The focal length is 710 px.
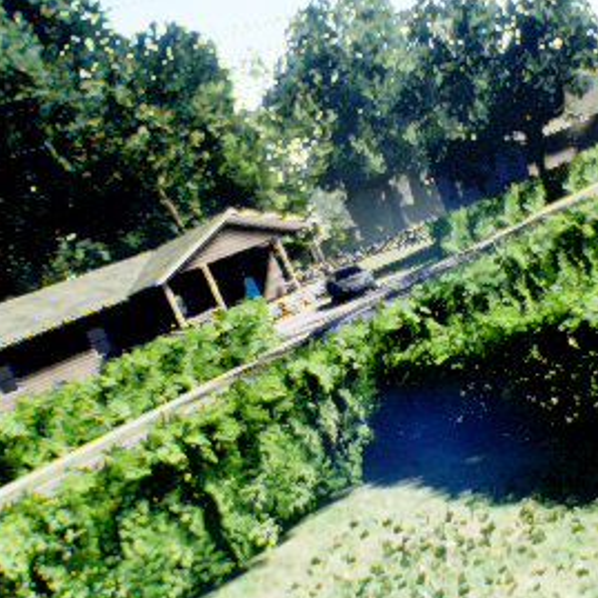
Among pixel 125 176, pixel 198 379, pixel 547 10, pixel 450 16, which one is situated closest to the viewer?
pixel 198 379

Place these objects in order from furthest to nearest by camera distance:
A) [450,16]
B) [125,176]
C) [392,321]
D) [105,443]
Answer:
[125,176]
[450,16]
[105,443]
[392,321]

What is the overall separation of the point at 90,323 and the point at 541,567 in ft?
124

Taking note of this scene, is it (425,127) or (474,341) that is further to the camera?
(425,127)

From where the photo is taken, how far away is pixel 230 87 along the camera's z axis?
6848 centimetres

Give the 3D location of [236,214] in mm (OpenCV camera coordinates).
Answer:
(-3172, -4652, 41231)

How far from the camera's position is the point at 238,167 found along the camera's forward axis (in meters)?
69.7

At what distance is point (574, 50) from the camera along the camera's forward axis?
41.0 metres

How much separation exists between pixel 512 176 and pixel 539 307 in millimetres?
52855

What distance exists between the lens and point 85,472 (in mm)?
9270

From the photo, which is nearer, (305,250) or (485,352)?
(485,352)

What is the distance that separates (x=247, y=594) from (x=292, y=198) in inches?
2463

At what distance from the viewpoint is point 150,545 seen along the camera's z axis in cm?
844

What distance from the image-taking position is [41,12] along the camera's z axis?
63.6 meters

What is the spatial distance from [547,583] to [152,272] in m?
37.9

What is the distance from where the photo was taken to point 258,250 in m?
48.1

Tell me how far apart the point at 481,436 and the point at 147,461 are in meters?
4.56

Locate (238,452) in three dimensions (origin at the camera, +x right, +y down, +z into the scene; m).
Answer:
(-0.71, 1.98, 9.31)

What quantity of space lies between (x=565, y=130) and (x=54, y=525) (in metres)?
60.9

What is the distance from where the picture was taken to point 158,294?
1731 inches

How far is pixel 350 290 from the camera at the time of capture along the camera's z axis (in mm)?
35403

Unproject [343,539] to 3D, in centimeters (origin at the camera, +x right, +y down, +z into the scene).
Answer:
(58, 298, 873)
